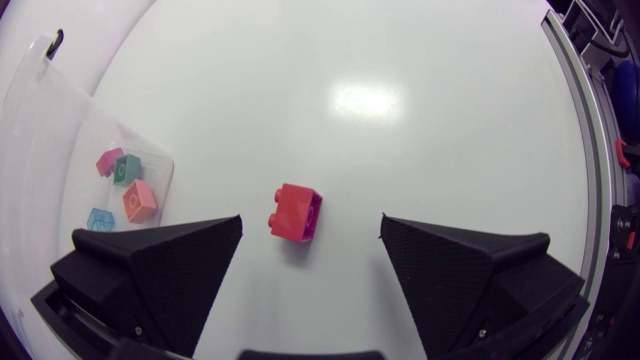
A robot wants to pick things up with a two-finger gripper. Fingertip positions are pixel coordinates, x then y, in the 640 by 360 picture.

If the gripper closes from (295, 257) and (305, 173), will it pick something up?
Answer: Yes

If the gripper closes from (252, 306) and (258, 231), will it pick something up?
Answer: No

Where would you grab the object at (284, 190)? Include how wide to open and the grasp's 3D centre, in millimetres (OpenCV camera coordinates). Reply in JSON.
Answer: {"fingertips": [[268, 205], [331, 222]], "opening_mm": 46, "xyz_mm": [-8, 34, 150]}

